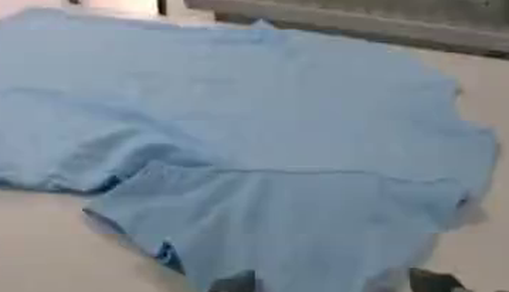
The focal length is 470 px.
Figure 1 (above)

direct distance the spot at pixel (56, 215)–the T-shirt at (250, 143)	14 cm
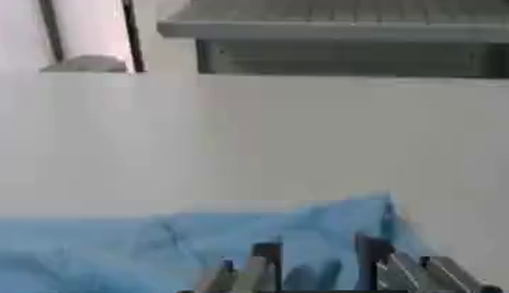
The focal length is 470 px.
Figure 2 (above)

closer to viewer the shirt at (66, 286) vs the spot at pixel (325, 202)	The shirt at (66, 286)
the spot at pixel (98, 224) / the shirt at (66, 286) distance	6 cm
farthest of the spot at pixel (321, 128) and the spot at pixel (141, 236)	The spot at pixel (321, 128)
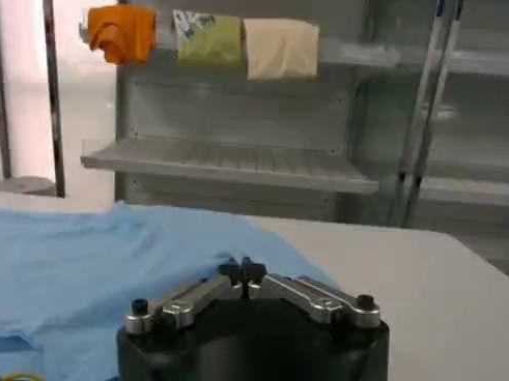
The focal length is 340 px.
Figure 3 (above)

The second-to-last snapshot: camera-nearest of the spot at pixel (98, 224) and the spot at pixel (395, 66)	The spot at pixel (98, 224)
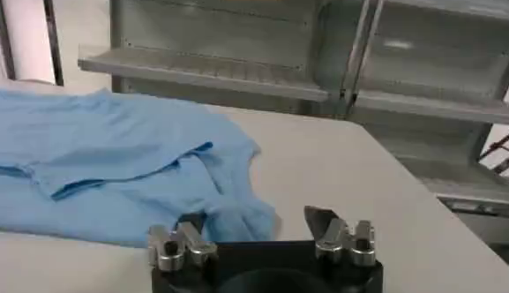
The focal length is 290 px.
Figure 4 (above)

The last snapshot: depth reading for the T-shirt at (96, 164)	31 cm
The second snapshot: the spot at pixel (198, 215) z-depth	34 cm
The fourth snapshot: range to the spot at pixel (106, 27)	127 cm
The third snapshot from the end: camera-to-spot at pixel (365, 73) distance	142 cm
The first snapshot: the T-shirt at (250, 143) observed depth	35 cm
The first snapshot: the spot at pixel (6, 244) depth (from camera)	25 cm
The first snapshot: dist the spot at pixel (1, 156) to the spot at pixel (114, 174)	7 cm
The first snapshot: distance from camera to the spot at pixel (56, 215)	27 cm
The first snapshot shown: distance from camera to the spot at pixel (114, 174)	30 cm
